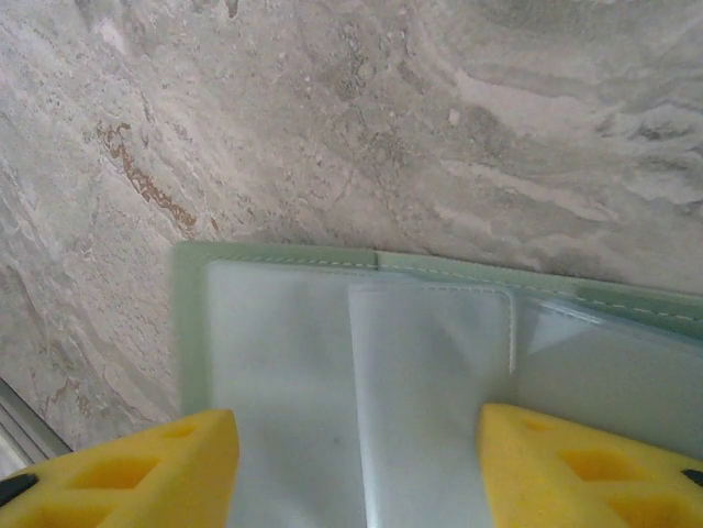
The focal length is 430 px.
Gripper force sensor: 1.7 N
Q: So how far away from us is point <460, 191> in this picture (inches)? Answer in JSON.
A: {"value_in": 3.5}
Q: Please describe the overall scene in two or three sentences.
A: A flat item with clear plastic pockets and a pale green border lies on a grey, stone-patterned surface. Two yellow gripper fingers with cut-out openings enter from the bottom of the view. A brownish mark is visible on the surface towards the left.
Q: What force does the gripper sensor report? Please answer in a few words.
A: It reports 1.7 N.
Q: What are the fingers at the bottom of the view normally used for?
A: They are normally used for grasping and holding objects.
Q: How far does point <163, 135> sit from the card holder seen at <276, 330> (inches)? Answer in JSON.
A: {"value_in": 3.2}
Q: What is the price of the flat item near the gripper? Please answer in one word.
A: Indeterminable
